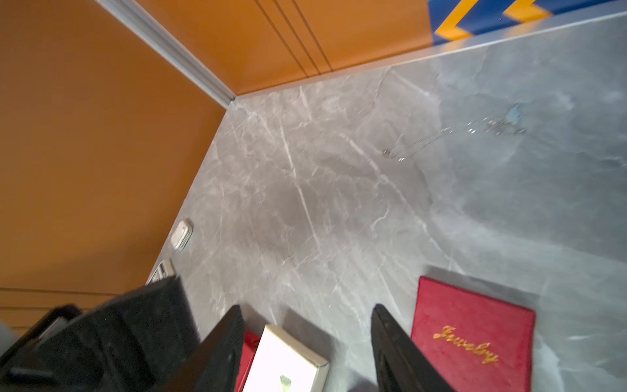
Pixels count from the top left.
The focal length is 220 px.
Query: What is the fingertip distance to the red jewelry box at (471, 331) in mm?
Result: 184 millimetres
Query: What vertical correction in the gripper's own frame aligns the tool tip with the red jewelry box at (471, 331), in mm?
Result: 100 millimetres down
